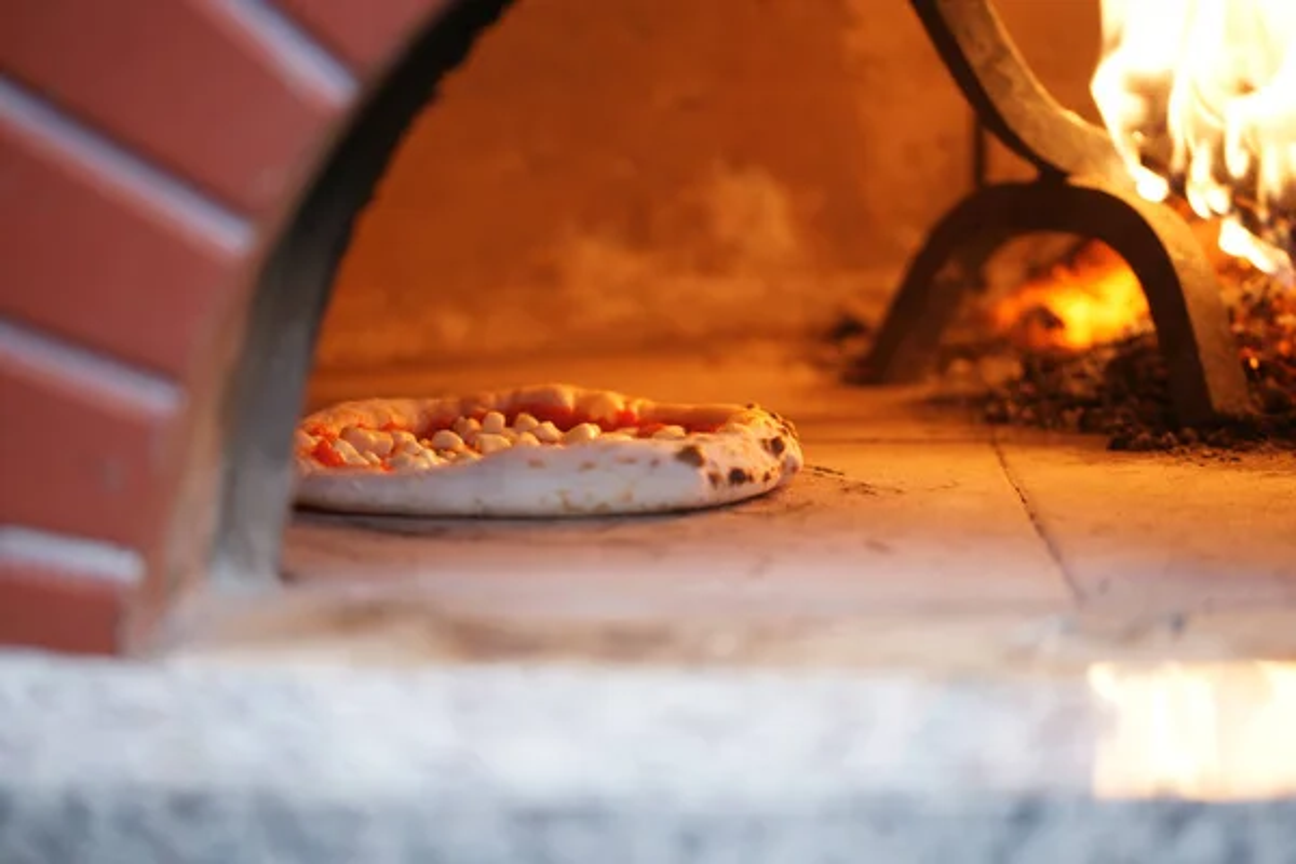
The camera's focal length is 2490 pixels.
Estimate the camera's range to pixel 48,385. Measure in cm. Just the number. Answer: 117.1
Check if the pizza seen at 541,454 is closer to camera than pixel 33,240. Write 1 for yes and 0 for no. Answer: 0
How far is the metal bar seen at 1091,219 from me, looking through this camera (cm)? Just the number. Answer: 175.1
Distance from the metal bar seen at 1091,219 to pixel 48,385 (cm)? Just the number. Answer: 84.0
